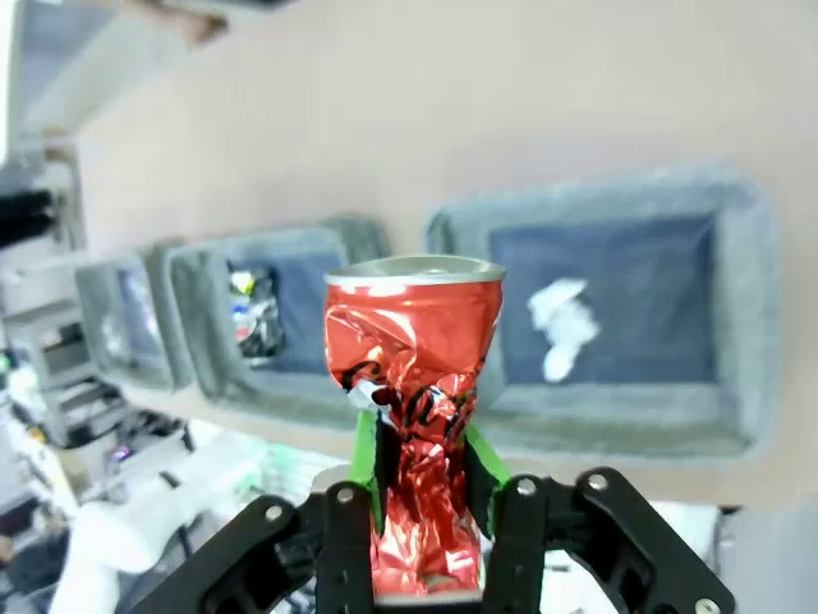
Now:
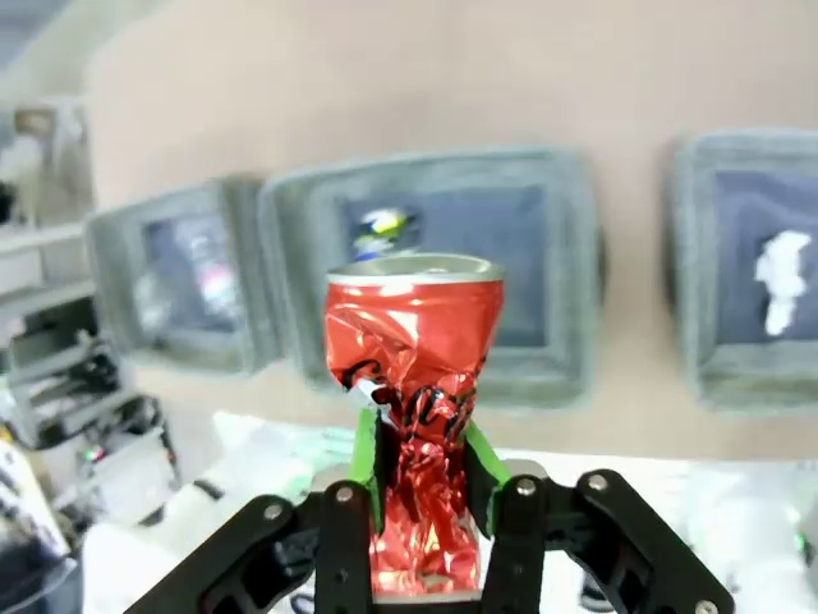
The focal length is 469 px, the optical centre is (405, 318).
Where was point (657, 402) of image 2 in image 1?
hidden
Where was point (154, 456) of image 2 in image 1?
[175, 455]
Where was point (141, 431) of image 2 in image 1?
[165, 433]
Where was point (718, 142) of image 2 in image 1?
[457, 207]
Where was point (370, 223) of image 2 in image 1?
[233, 283]
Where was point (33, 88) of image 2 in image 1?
[62, 117]
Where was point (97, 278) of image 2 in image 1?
[83, 313]
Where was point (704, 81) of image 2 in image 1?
[481, 139]
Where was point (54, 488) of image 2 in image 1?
[82, 483]
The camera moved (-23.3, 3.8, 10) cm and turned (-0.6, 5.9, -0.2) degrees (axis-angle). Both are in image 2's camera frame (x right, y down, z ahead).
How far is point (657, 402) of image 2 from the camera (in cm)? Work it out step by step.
Match in image 1: hidden, so can't triangulate
Depth ≈ 41.2 cm
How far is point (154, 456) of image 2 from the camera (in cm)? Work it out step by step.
Match in image 1: (175, 455)
Lens distortion: too large to triangulate
Depth ≈ 221.1 cm
